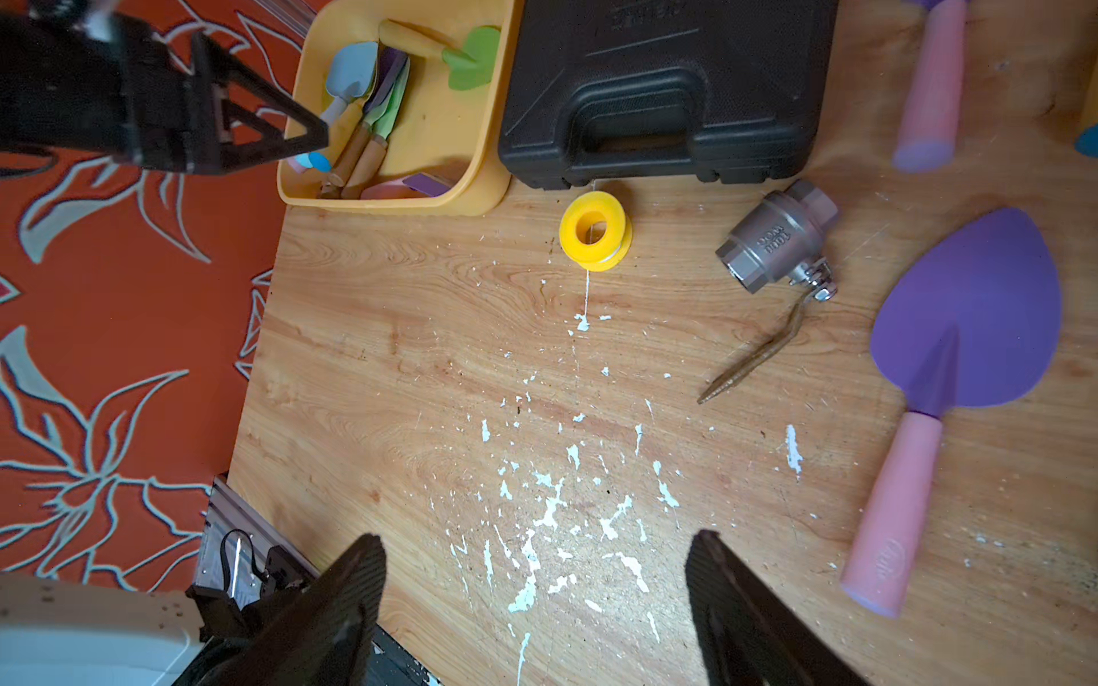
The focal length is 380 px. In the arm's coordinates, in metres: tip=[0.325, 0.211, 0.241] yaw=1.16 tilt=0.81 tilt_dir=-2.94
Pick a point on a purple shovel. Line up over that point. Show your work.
Purple shovel: pixel (969, 315)
Going straight down, the gripper lands at: (694, 458)
Gap right in the image ≈ 0.153 m
Gap up in the image ≈ 0.084 m
Image right, in the arm's axes = (cos(yaw), sin(yaw)) = (cos(1.16), sin(1.16)) = (0.399, 0.917)
Image up, in the arm's axes = (-sin(yaw), cos(yaw)) = (-0.917, 0.399)
Move = gap right × image right + gap up × image up = 0.153 × (0.399, 0.917) + 0.084 × (-0.917, 0.399) = (-0.016, 0.174) m
Goal = tip + move = (0.325, 0.211) + (-0.016, 0.174) = (0.309, 0.385) m
Distance to move = √((-0.016)² + 0.174²) = 0.175 m
Lined up before the move (within 0.02 m)? 0.175 ≥ 0.02, so no
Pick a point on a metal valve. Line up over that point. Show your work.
Metal valve: pixel (778, 236)
Going straight down, the gripper lands at: (694, 458)
Gap right in the image ≈ 0.063 m
Gap up in the image ≈ 0.132 m
Image right, in the arm's axes = (cos(yaw), sin(yaw)) = (cos(1.16), sin(1.16)) = (0.399, 0.917)
Image up, in the arm's axes = (-sin(yaw), cos(yaw)) = (-0.917, 0.399)
Move = gap right × image right + gap up × image up = 0.063 × (0.399, 0.917) + 0.132 × (-0.917, 0.399) = (-0.096, 0.110) m
Goal = tip + move = (0.325, 0.211) + (-0.096, 0.110) = (0.229, 0.321) m
Distance to move = √((-0.096)² + 0.110²) = 0.146 m
Lined up before the move (within 0.02 m)? 0.146 ≥ 0.02, so no
